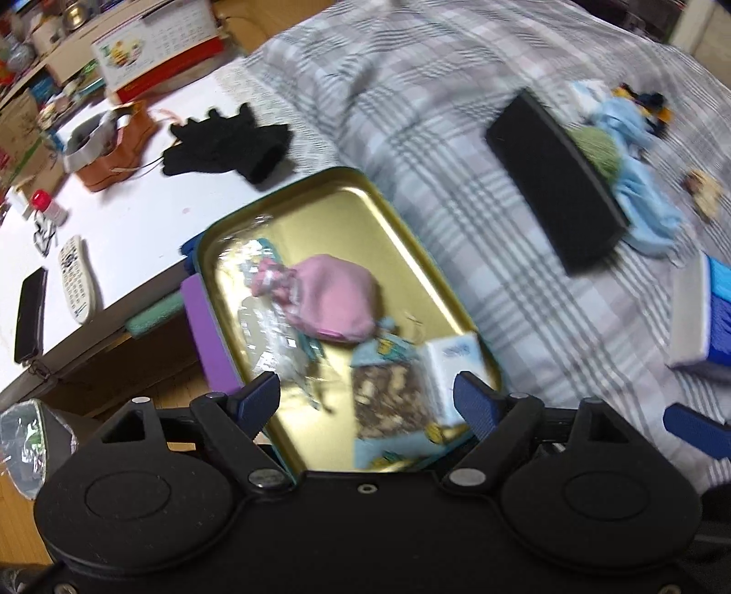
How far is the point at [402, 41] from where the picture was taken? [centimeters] 36.5 cm.
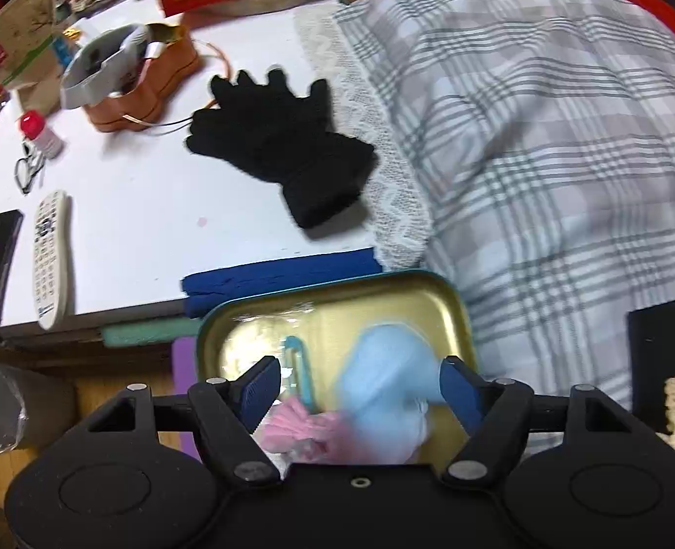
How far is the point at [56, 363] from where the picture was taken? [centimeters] 54.8 cm.
